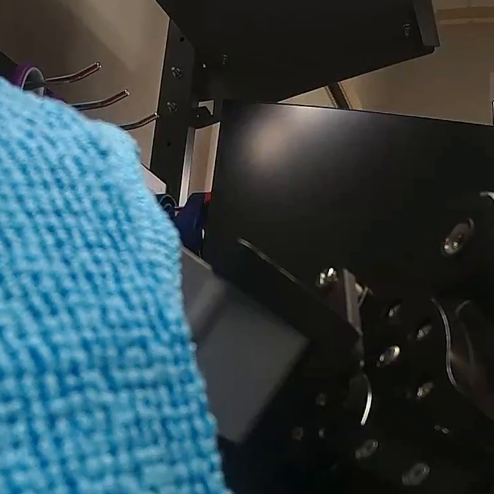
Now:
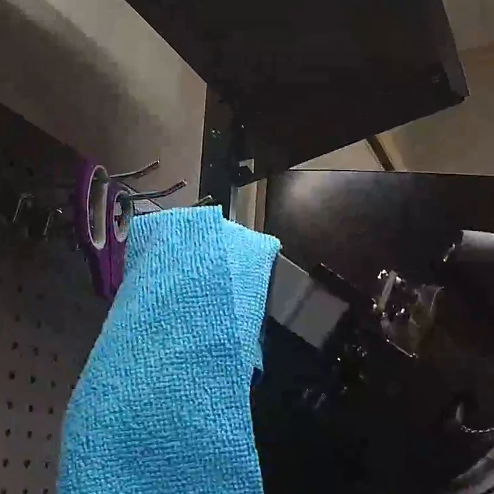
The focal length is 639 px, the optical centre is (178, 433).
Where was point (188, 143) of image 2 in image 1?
[147, 80]
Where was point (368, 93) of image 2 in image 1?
[333, 38]
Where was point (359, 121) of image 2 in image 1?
[325, 66]
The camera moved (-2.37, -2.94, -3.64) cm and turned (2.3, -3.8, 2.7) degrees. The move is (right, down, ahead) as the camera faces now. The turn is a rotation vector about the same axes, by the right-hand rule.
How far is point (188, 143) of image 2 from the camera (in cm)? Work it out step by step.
Same point in image 1: (147, 80)
Lens distortion: too large to triangulate
Depth by eye ≈ 99.3 cm
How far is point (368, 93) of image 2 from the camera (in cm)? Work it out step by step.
Same point in image 1: (333, 38)
Lens distortion: too large to triangulate
Depth by eye ≈ 75.1 cm
